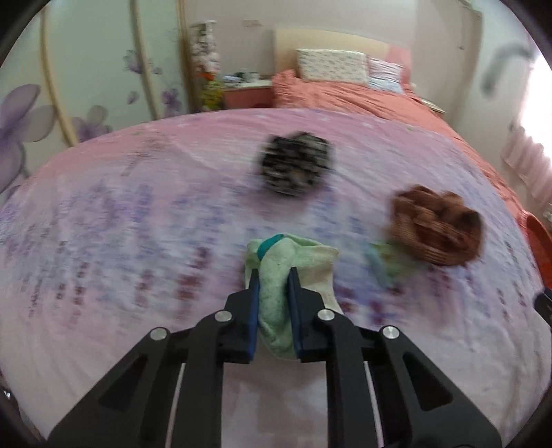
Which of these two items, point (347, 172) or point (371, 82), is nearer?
point (347, 172)

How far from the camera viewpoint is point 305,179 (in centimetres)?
19.5

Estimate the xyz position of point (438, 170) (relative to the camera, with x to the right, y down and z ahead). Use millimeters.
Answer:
(260, -87, 254)

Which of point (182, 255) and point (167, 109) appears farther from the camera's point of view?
point (167, 109)

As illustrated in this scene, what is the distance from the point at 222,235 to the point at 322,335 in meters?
0.126

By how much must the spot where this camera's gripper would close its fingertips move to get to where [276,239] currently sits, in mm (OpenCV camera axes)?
(1, -26, 6)

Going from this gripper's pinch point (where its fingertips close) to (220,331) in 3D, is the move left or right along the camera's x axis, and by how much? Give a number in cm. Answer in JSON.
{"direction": "left", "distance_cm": 1.9}

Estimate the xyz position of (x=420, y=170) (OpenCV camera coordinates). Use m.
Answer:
(0.214, -0.080, 0.250)

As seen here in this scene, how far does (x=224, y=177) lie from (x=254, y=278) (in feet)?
0.498

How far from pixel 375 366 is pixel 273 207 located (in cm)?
15.6

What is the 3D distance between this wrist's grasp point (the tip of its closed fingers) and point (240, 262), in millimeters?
38

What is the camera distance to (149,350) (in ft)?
0.176

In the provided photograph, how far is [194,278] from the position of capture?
14.9 centimetres

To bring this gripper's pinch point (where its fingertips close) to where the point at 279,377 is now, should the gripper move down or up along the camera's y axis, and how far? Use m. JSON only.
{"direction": "down", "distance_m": 0.056}

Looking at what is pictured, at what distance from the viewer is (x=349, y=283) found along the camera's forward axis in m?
0.143

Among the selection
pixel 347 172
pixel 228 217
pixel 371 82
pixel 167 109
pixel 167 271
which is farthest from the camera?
pixel 371 82

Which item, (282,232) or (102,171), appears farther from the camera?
(102,171)

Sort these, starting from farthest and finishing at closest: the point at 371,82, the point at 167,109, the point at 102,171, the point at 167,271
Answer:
the point at 371,82 > the point at 167,109 > the point at 102,171 > the point at 167,271

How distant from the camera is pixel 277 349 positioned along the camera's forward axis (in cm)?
9.1

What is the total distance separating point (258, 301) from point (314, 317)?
0.029 meters

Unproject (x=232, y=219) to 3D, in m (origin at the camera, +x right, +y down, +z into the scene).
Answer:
(-0.038, -0.006, 0.187)

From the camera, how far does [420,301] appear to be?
135mm

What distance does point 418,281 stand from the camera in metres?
0.146

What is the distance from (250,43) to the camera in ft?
4.815

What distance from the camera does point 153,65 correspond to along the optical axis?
1.007 metres

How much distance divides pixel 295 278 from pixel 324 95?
1.528m

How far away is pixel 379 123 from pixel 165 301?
1.437ft
